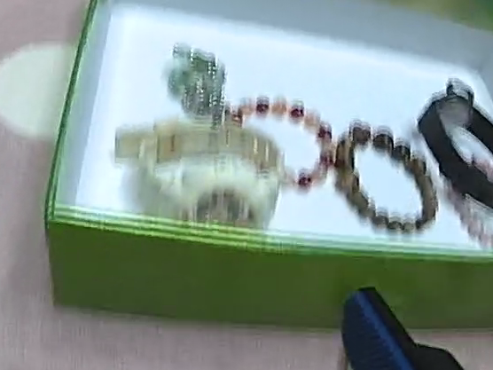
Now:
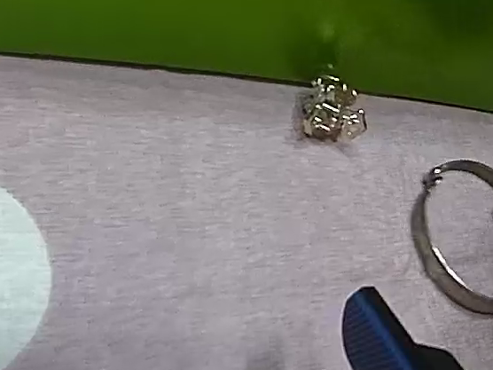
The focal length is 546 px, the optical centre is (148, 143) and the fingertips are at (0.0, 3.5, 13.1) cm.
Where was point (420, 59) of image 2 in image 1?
[449, 304]
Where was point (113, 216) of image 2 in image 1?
out of view
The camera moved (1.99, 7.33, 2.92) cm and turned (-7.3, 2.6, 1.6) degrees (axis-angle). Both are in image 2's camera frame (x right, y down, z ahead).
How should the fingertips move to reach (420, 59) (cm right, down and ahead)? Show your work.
In image 1: (449, 304)
Lens distortion: too large to triangulate
Depth ≈ 18.4 cm
Right of the camera ≈ 10.2 cm
Down from the camera ≈ -3.1 cm
From the fingertips = (right, down, depth) - fingertips = (10.2, -3.1, 18.4) - (0.0, 3.5, 13.1) = (10.2, -6.6, 5.3) cm
Would the fingertips close on that exact spot? no
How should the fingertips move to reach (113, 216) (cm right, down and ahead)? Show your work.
In image 1: out of view, so can't triangulate
Depth ≈ 16.1 cm
Right of the camera = (x - centre x) × depth / focal length = (113 - 148) × 16.1 / 546 = -1.0 cm
Down from the camera = (y - centre y) × depth / focal length = (216 - 143) × 16.1 / 546 = 2.2 cm
From the fingertips = (right, down, depth) - fingertips = (-1.0, 2.2, 16.1) - (0.0, 3.5, 13.1) = (-1.0, -1.3, 3.0) cm
Would the fingertips close on that exact spot? no
